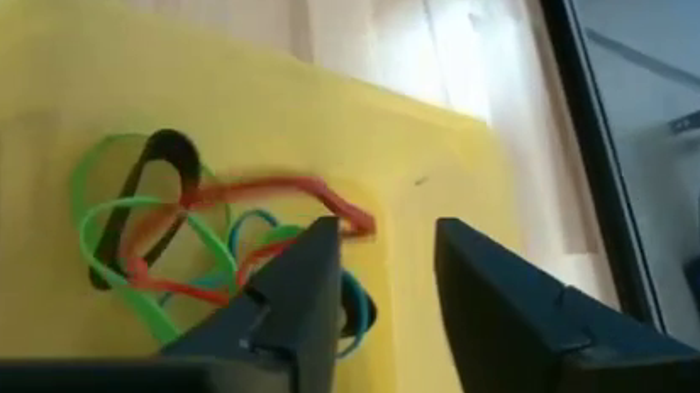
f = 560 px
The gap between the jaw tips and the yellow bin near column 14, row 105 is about 15 cm.
